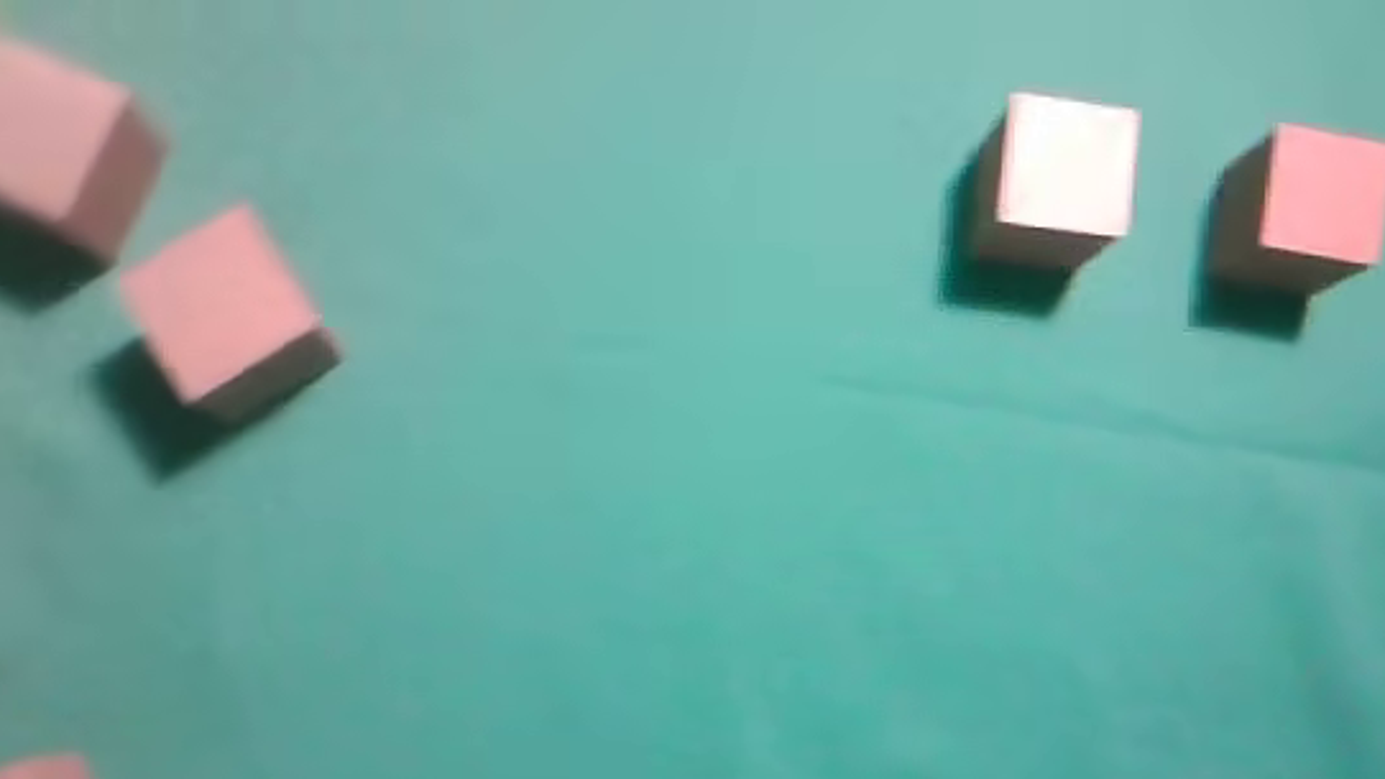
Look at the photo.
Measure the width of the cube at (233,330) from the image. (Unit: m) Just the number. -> 0.034
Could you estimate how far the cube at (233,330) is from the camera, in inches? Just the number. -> 10.5
